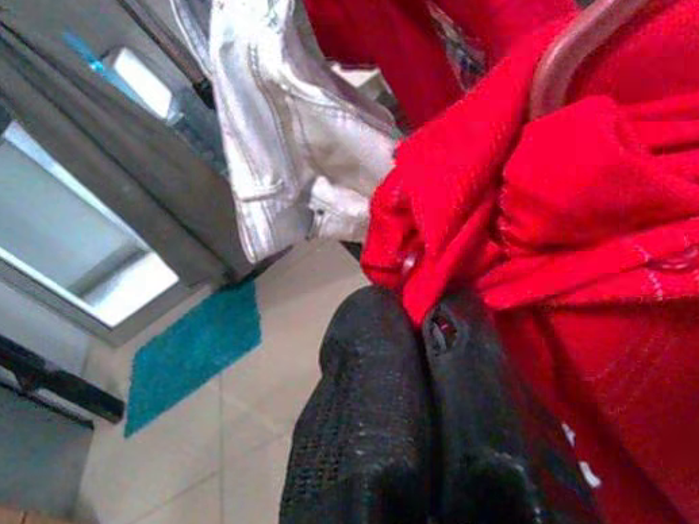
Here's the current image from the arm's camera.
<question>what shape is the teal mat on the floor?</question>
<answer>roughly rectangular</answer>
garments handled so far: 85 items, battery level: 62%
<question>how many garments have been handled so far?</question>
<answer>85 items have been handled so far.</answer>
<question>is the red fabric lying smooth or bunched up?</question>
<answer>bunched up and creased</answer>
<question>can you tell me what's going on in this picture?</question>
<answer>a black two-fingered gripper is up against some red fabric, with a pale garment hanging nearby and a teal mat on a tiled floor behind.</answer>
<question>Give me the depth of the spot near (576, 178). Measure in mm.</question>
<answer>around 78 millimeters</answer>
